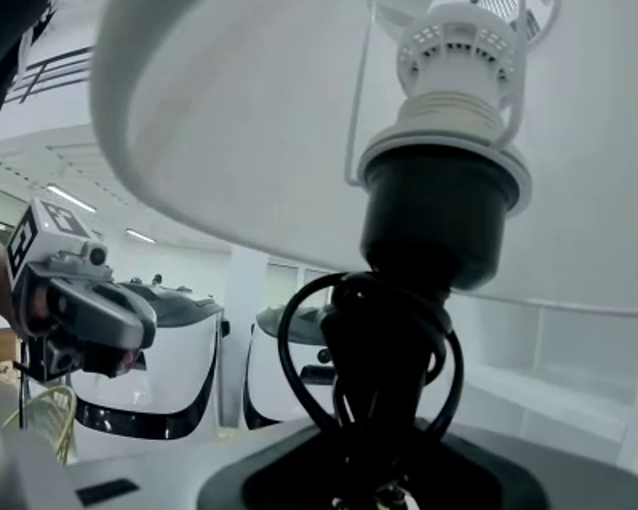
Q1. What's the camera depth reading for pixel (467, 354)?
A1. 31.0 cm

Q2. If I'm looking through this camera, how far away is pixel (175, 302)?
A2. 82.6 cm

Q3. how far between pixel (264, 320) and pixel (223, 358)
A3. 54.5 cm

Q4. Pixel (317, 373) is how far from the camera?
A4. 79.7 cm

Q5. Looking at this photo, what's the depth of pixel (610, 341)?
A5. 18.4 cm

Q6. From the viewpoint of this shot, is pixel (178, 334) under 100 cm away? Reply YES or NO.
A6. YES

